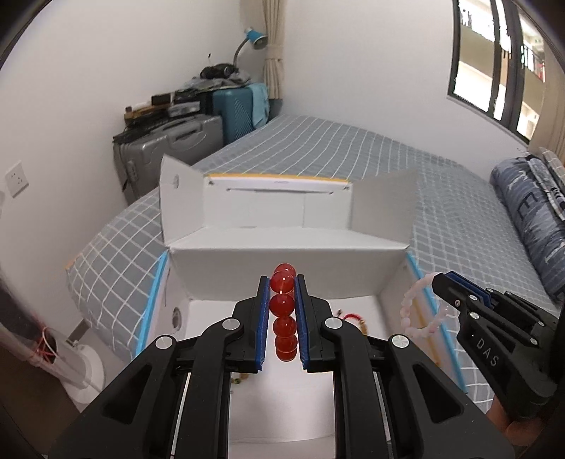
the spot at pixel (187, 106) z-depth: 72.9 cm
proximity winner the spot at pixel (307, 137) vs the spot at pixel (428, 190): the spot at pixel (428, 190)
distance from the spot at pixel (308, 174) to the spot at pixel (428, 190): 52.2 cm
